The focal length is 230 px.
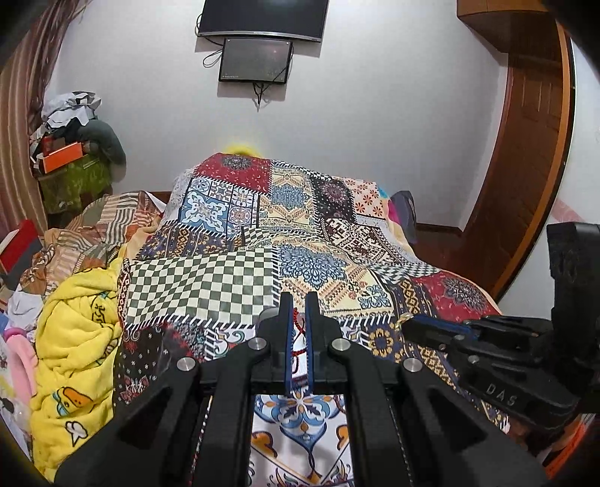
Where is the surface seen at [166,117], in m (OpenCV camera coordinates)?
(-0.848, -0.796, 1.114)

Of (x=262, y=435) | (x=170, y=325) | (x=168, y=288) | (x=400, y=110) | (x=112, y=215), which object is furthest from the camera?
(x=400, y=110)

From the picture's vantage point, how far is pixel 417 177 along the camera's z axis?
1.61 m

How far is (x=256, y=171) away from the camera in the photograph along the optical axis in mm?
730

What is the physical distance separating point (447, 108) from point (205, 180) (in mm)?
1780

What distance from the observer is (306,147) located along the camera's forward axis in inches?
55.06

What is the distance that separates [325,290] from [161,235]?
395 millimetres

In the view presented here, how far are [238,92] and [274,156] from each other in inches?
19.32

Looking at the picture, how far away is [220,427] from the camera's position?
4.2 cm

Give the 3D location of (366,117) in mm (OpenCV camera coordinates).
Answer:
(434, -828, 1311)

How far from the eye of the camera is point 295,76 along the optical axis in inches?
43.87

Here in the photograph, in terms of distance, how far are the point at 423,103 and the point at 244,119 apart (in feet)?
4.11

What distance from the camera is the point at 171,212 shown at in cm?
52.3

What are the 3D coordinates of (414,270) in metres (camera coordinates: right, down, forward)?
(0.272, 0.065, 0.501)

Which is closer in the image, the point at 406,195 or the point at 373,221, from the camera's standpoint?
the point at 373,221

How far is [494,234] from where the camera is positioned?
141.9cm

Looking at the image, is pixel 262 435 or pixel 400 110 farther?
pixel 400 110

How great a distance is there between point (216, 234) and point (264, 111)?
1.05m

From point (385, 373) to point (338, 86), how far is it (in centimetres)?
151.9

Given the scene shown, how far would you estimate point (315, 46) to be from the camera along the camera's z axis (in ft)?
3.30

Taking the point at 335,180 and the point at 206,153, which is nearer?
the point at 335,180

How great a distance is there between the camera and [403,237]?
0.78m

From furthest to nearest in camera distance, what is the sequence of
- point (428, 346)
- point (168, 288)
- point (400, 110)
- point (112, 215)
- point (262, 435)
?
point (400, 110)
point (112, 215)
point (168, 288)
point (262, 435)
point (428, 346)
